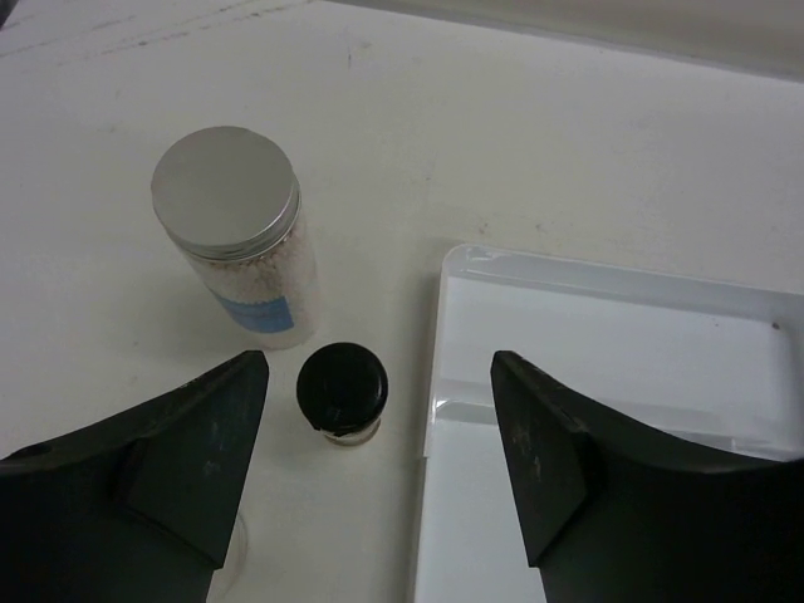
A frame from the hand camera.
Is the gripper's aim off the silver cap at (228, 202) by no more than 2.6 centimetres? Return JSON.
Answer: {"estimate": false}
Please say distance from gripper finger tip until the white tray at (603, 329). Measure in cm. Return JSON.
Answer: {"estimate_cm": 24.8}
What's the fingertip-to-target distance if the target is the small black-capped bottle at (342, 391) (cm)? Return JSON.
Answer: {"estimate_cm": 7.2}
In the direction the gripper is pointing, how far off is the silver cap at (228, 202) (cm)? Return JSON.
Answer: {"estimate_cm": 7.5}
